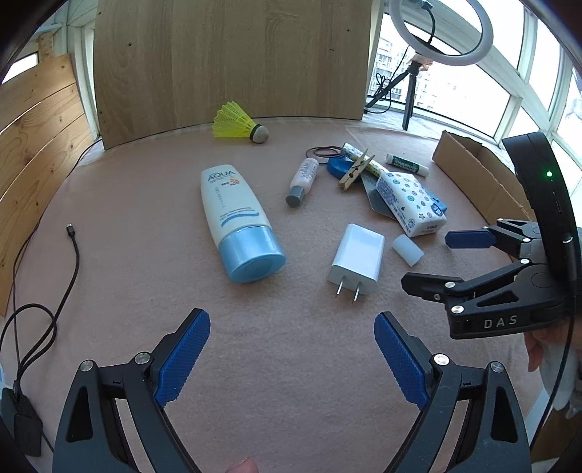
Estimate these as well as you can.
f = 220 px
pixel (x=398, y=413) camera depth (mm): 108
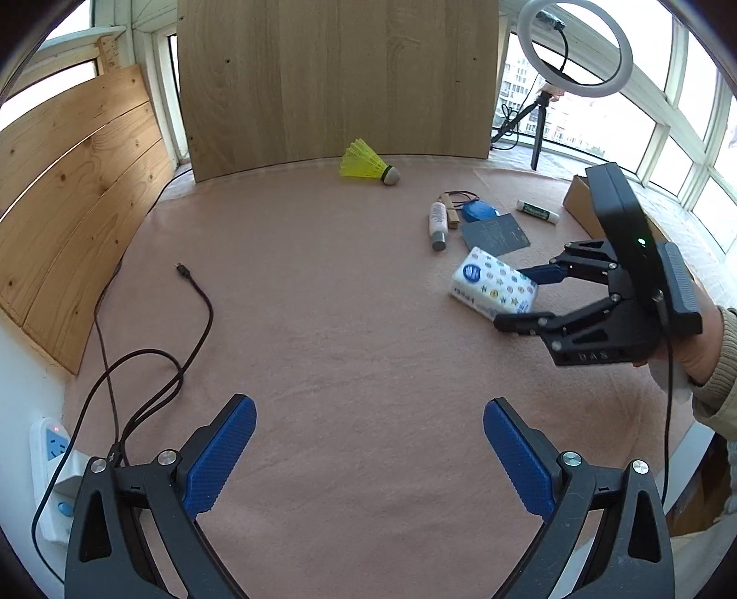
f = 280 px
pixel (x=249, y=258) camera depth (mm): 277
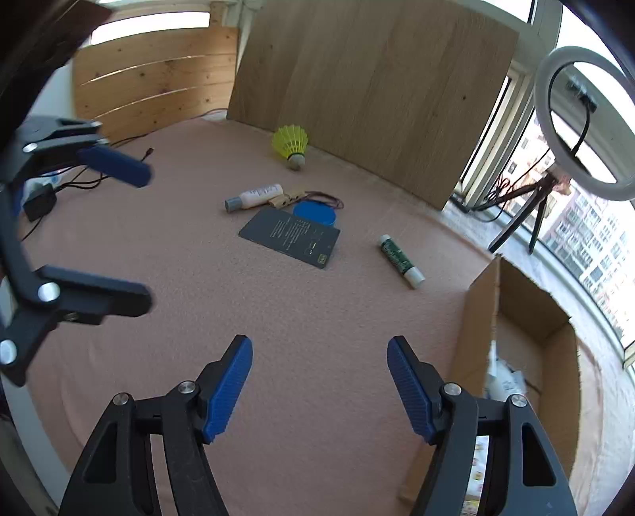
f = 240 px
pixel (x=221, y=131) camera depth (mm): 435
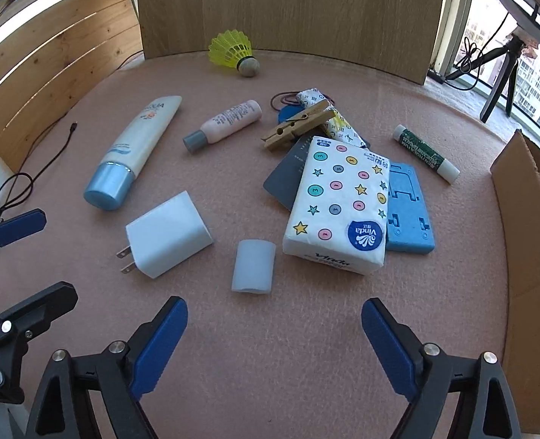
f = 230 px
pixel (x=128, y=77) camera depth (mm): 333
